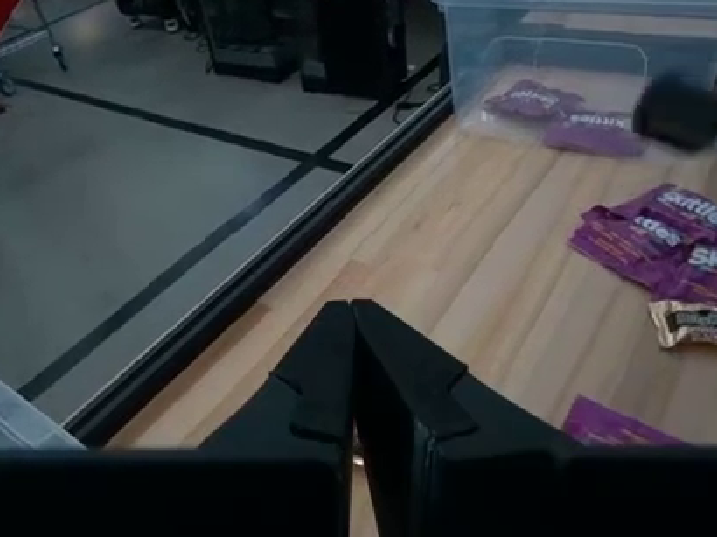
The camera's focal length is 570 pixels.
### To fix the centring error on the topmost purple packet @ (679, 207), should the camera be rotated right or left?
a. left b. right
b.

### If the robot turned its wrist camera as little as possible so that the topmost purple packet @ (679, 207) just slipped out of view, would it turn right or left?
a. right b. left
b.

